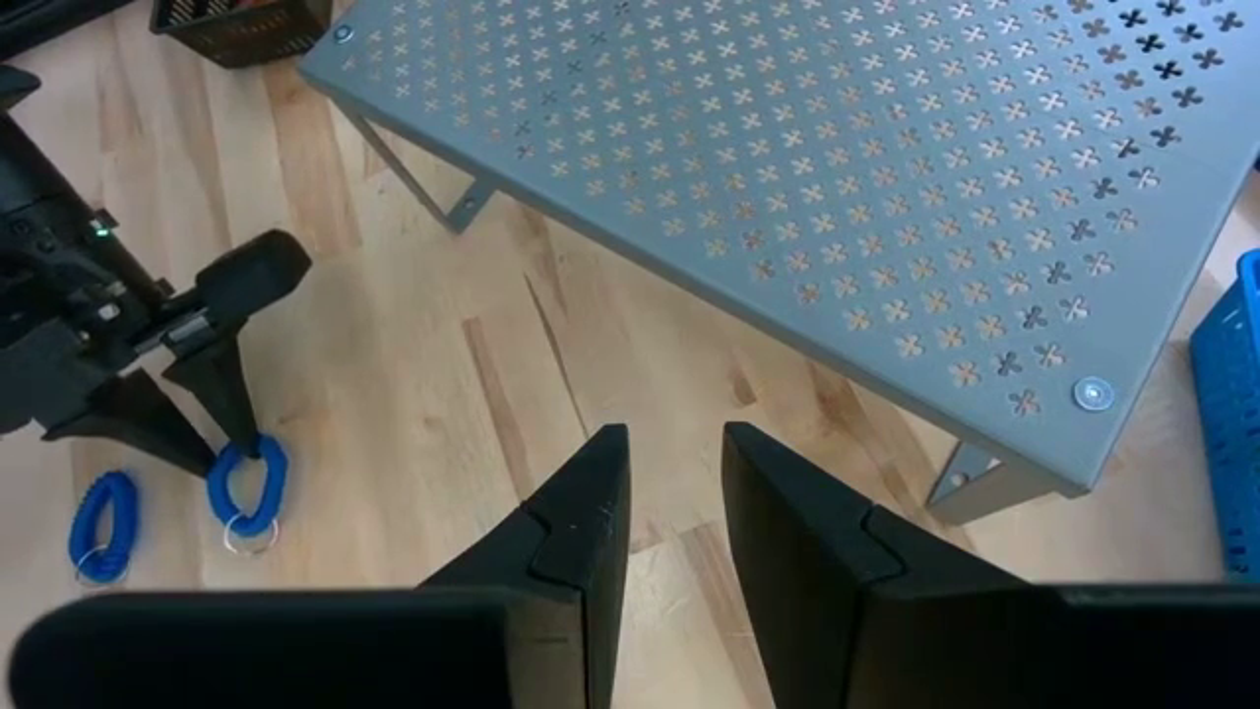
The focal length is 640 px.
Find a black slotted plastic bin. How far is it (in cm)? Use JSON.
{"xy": [243, 32], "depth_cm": 45.0}
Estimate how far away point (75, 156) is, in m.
0.488
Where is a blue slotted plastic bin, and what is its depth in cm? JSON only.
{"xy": [1227, 333], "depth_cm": 27.8}
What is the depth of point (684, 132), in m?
0.224
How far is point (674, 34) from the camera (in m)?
0.240
